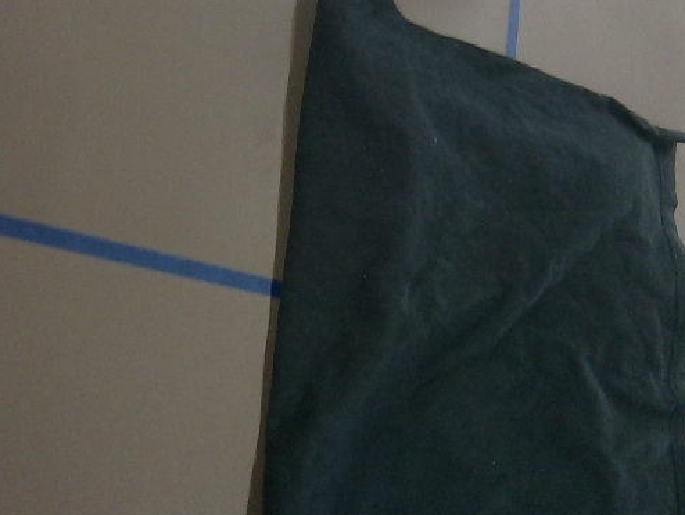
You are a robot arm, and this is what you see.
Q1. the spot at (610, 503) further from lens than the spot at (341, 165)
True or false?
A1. True

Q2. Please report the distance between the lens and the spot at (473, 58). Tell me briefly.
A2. 45.1 cm from the camera.

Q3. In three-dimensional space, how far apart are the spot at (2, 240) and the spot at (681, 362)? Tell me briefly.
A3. It comes to 48.2 cm.

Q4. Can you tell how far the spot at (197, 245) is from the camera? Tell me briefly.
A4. That's 34.0 cm.

